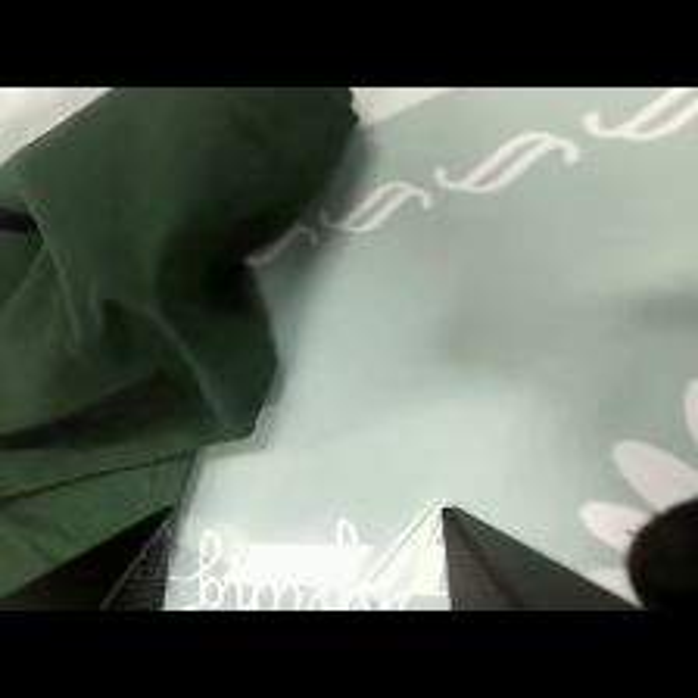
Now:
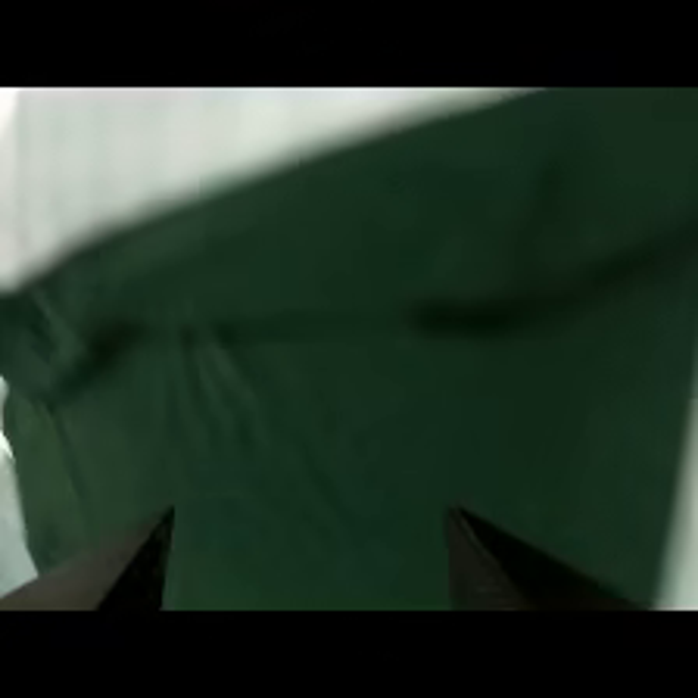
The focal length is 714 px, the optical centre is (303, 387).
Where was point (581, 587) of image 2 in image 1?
on the gripper
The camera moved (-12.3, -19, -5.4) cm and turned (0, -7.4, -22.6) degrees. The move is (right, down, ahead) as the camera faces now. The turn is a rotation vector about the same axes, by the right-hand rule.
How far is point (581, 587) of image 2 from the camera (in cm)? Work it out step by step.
In image 1: it moves with the camera, so can't triangulate
Estimated depth ~ 14.3 cm
